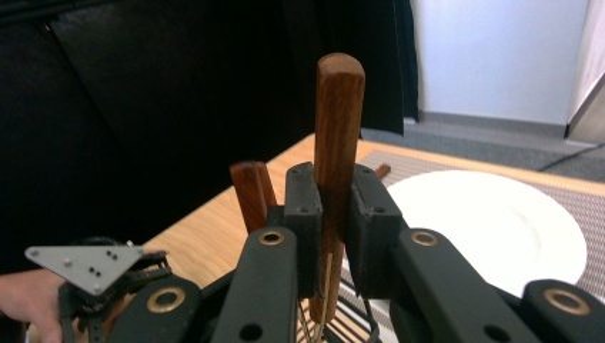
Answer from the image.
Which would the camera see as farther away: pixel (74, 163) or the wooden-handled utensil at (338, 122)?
Pixel (74, 163)
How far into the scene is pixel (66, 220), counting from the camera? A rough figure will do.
Approximately 110 centimeters
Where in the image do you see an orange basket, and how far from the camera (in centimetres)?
Not in this picture
